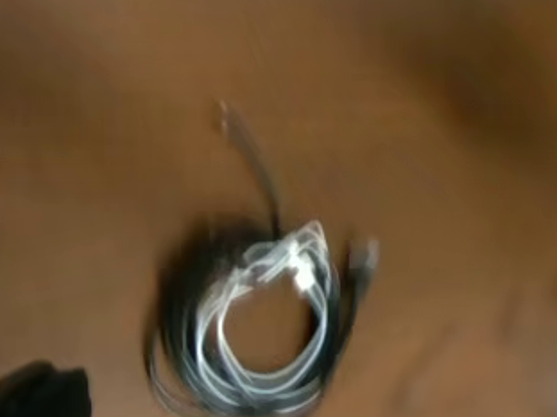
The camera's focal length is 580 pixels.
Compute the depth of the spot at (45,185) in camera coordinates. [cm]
40.7 centimeters
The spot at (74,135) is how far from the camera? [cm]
42.4 centimeters
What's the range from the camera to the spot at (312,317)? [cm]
45.8 centimeters
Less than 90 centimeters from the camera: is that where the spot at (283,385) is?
Yes
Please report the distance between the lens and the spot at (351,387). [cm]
45.6 centimeters
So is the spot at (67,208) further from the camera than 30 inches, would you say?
No
